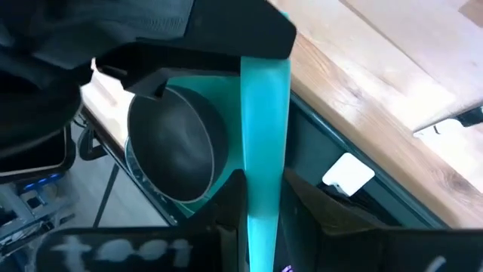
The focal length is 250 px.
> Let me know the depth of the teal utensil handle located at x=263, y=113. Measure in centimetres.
About 9.8 centimetres
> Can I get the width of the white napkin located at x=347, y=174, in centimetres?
About 3.7 centimetres
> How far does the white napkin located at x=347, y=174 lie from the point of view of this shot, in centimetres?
About 26.4 centimetres
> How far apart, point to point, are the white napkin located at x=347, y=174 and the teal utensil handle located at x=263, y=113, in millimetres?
About 202 millimetres
